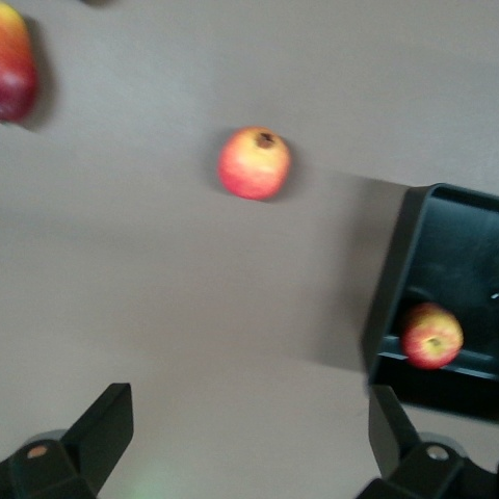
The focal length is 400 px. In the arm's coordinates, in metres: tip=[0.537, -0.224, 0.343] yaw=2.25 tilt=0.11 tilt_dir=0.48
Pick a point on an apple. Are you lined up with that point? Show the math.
Apple: at (432, 335)
Going straight down, the gripper lands at: (273, 249)
Error right in the image ≈ 0.182 m
Error up in the image ≈ -0.090 m
Image right, in the arm's axes = (cos(yaw), sin(yaw)) = (cos(2.25), sin(2.25)) = (-0.628, 0.778)
Image up, in the arm's axes = (-sin(yaw), cos(yaw)) = (-0.778, -0.628)
Move = error right * image right + error up * image up = 0.182 * (-0.628, 0.778) + (-0.090) * (-0.778, -0.628) = (-0.044, 0.198) m
Target = tip + move = (0.537, -0.224) + (-0.044, 0.198) = (0.493, -0.026) m
Length of the move = sqrt((-0.044)^2 + 0.198^2) = 0.203 m
Lined up (within 0.02 m)? 0.203 >= 0.02, so no
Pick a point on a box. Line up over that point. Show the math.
Box: at (396, 271)
Going straight down, the gripper lands at: (273, 249)
Error right in the image ≈ 0.133 m
Error up in the image ≈ -0.011 m
Image right, in the arm's axes = (cos(yaw), sin(yaw)) = (cos(2.25), sin(2.25)) = (-0.628, 0.778)
Image up, in the arm's axes = (-sin(yaw), cos(yaw)) = (-0.778, -0.628)
Move = error right * image right + error up * image up = 0.133 * (-0.628, 0.778) + (-0.011) * (-0.778, -0.628) = (-0.075, 0.110) m
Target = tip + move = (0.537, -0.224) + (-0.075, 0.110) = (0.462, -0.114) m
Length of the move = sqrt((-0.075)^2 + 0.110^2) = 0.133 m
Lined up already (within 0.02 m)? 0.133 >= 0.02, so no
